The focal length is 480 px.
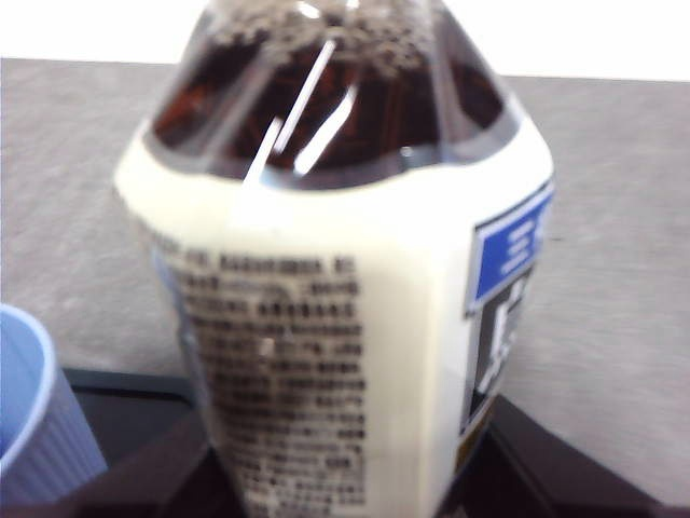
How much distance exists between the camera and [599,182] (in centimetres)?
40.9

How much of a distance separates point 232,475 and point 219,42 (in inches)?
2.42

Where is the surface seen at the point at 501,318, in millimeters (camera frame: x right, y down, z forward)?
(21, 9, 69)

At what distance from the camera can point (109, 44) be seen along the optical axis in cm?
55.0

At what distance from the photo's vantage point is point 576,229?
0.36 m

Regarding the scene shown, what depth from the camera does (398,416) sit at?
0.06 metres

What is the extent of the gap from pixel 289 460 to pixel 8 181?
17.49 inches

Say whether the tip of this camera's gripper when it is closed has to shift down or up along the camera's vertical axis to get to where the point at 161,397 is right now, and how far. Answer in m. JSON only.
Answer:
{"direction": "down", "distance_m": 0.044}

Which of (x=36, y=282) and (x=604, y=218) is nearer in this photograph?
(x=36, y=282)

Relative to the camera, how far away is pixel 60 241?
1.138 ft

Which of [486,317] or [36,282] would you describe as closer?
[486,317]

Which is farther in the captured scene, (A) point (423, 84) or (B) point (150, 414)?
(B) point (150, 414)

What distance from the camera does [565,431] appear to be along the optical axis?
24.6cm

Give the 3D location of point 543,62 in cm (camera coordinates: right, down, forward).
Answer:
(20.9, -21.5, 53.8)

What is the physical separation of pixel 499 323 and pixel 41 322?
12.08 inches

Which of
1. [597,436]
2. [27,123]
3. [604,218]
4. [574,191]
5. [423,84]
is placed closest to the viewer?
[423,84]

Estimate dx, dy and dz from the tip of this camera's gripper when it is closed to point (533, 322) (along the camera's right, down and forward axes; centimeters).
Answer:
(10.9, 1.0, 17.5)

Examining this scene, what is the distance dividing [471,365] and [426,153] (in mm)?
29

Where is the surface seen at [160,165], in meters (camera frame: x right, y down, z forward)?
(-0.023, -0.011, 0.058)

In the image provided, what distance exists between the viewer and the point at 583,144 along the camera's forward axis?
0.46 meters

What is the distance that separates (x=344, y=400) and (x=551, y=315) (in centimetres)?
27.3

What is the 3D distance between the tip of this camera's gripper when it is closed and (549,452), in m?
0.05

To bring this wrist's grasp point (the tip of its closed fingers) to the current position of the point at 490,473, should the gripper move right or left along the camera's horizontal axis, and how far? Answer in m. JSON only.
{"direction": "right", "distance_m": 0.023}

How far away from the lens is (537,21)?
512 mm

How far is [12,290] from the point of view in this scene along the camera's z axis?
0.31 meters

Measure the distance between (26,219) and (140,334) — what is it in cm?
15.9

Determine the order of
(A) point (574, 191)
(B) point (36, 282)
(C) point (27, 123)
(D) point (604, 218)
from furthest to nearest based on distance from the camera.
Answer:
(C) point (27, 123)
(A) point (574, 191)
(D) point (604, 218)
(B) point (36, 282)
